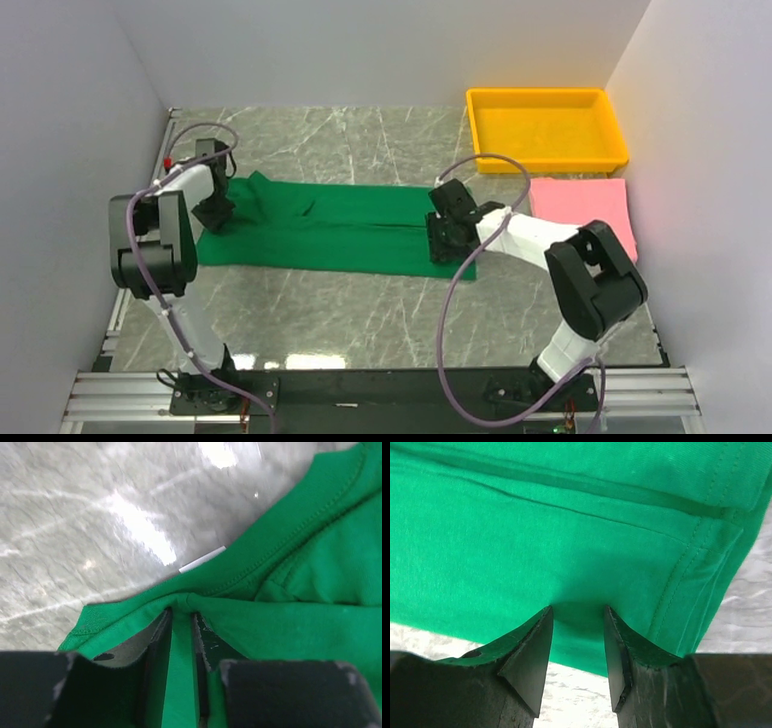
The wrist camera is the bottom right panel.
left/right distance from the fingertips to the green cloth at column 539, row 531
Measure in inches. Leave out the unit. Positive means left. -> 0.8
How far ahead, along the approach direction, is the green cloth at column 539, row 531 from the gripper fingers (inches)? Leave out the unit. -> 0.9
